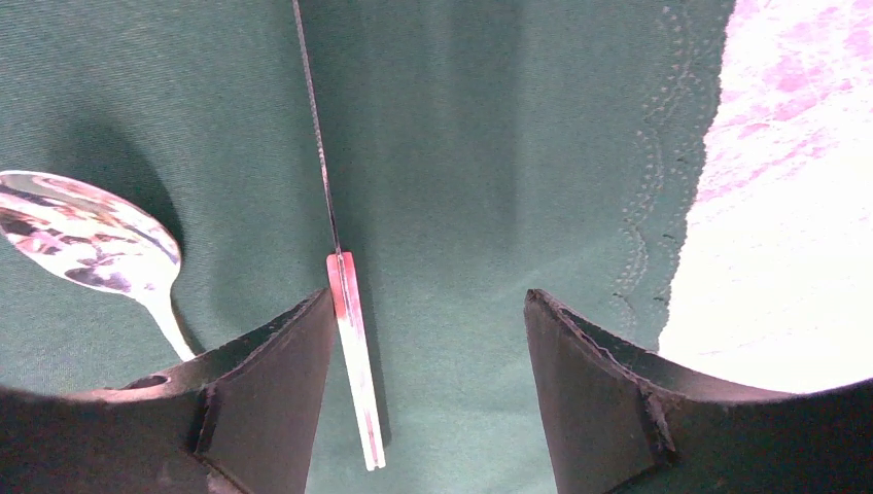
- left or right of the gripper, the knife?
- left
- how far do the fingers have to go forward to get to the knife
Answer in millimeters.
- 10 mm
- Figure out whether the spoon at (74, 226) lies left or right of the hand.
- left
